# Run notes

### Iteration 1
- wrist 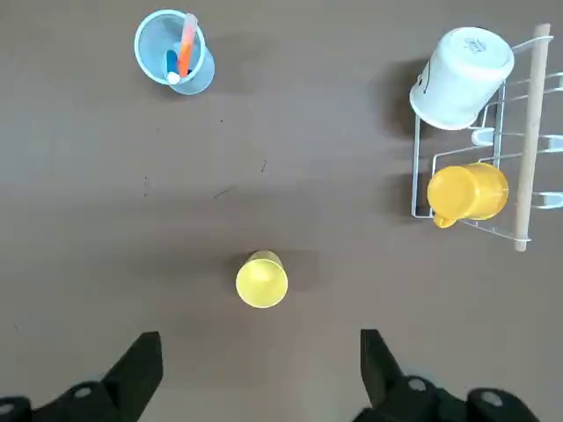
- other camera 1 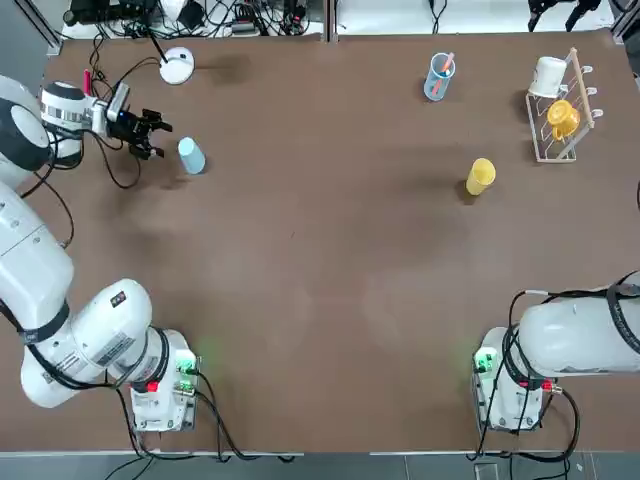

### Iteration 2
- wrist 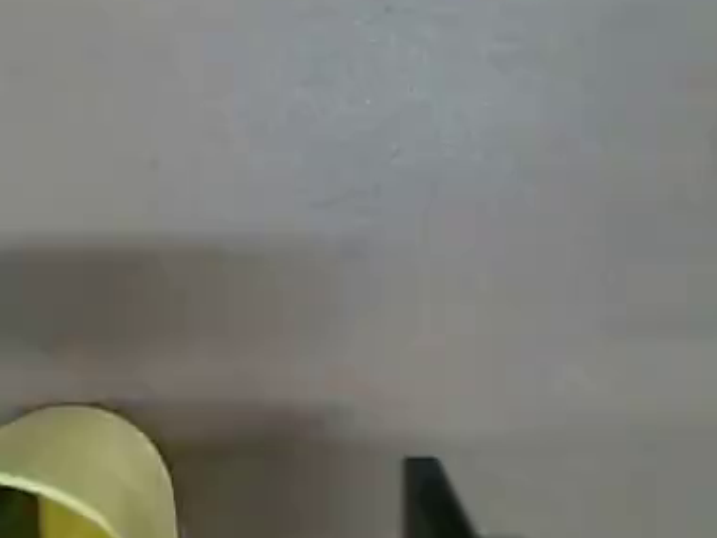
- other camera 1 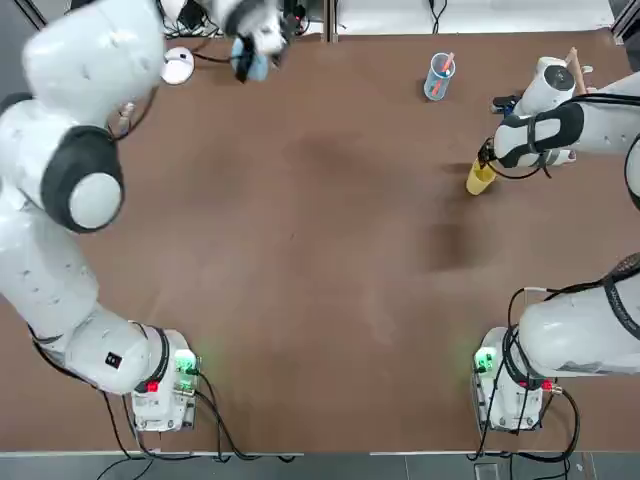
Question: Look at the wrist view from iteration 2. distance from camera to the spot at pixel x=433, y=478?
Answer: It's roughly 13.6cm from the lens.

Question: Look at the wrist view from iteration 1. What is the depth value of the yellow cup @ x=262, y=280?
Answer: The yellow cup @ x=262, y=280 sits about 51.7cm away.

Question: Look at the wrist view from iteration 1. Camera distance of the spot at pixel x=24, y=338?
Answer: 60.7cm from the camera.

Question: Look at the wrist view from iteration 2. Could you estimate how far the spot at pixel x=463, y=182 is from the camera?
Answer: Around 21.2cm.

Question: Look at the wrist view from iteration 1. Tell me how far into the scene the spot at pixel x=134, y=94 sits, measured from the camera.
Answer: The camera is 53.5cm from the spot at pixel x=134, y=94.

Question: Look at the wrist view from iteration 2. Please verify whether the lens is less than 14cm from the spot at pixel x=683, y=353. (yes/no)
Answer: no

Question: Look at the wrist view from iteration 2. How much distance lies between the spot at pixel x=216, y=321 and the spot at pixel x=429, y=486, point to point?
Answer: Straight line: 9.4cm.

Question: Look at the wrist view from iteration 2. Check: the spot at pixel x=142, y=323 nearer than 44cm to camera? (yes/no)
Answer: yes

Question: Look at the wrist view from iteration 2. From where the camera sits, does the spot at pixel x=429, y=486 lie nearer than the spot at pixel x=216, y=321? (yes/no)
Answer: yes

